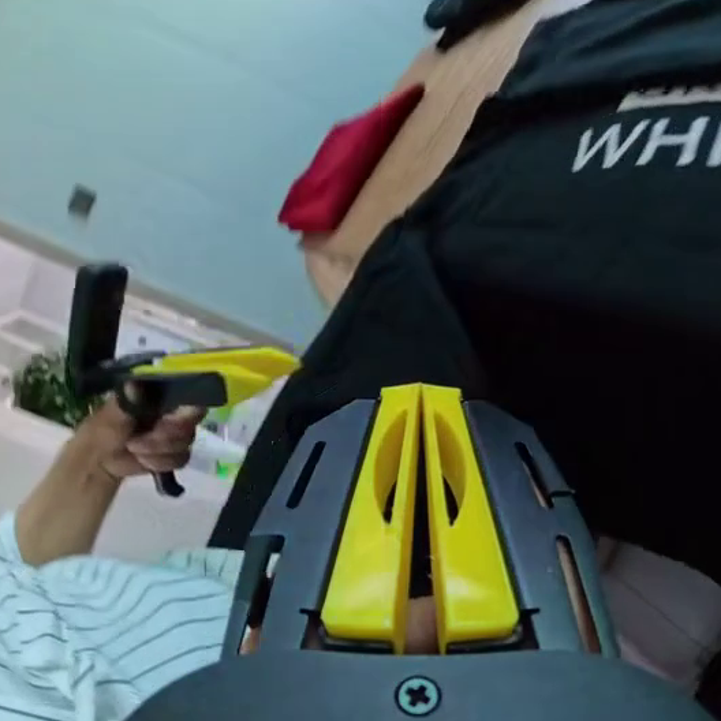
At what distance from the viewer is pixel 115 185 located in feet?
5.07

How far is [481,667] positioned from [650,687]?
2.8 cm

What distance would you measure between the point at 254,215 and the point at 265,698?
1.99 metres

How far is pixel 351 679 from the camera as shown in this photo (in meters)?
0.04

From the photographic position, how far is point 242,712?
3.9 cm

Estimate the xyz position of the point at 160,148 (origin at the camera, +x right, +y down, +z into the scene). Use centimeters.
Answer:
(-97.4, -101.4, 156.5)

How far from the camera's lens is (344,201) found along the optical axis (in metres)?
0.93

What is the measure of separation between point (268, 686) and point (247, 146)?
2.05 metres

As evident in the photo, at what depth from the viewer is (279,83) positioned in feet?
5.33

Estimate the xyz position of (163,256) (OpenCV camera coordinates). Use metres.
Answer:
(-0.964, -0.517, 1.720)

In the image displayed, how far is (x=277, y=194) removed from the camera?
1797 millimetres

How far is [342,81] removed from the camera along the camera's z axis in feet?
5.54

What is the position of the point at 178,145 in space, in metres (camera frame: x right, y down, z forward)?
(-0.892, -1.028, 1.590)

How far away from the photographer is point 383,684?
4.1 cm

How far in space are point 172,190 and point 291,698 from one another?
2.04 metres

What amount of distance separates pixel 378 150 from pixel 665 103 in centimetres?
77.2

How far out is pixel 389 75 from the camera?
1.72 meters

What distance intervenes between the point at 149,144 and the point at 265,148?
566 millimetres
